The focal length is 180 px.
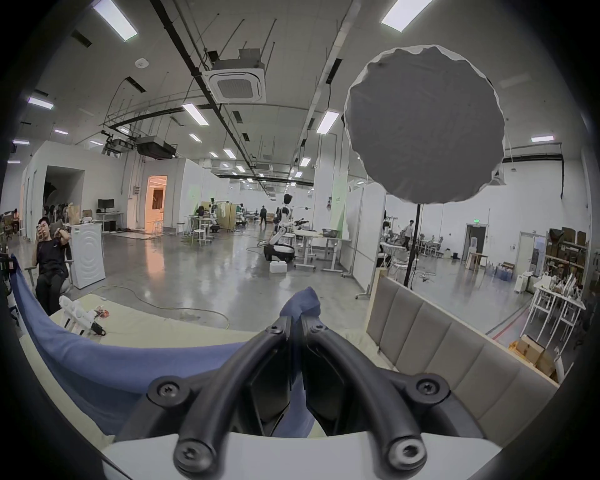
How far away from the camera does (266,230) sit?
670.8 cm

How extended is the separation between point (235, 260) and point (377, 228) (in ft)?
9.657

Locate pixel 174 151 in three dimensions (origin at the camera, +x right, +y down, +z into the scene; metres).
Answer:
(-4.957, -3.510, 5.247)

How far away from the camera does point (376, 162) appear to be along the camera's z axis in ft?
2.659

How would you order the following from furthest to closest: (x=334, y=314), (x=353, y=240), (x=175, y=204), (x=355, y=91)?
(x=175, y=204), (x=353, y=240), (x=334, y=314), (x=355, y=91)

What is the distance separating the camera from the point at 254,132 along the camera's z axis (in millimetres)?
6215

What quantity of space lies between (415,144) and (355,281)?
2.881 metres

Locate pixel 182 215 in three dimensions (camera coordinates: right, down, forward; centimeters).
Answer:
(-443.7, -94.9, 567.1)

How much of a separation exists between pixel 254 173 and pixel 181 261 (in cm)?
481.9

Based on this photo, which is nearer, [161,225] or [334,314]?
[334,314]

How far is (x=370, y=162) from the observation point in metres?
0.830

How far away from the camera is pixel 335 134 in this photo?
17.839 feet

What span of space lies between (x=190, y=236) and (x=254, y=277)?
3.857 metres

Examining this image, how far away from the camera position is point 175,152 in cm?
532.8

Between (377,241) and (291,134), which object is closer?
(377,241)

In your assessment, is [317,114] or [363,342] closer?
[363,342]

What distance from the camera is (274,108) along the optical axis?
5.027m

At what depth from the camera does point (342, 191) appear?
3724 millimetres

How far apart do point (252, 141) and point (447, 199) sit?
7.817 m

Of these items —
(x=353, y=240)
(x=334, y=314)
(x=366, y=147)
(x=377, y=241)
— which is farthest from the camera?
(x=353, y=240)

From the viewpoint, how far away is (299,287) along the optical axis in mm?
2745

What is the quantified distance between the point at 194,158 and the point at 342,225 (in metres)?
6.864

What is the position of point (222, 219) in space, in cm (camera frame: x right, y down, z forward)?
(-307.5, -82.5, 653.8)
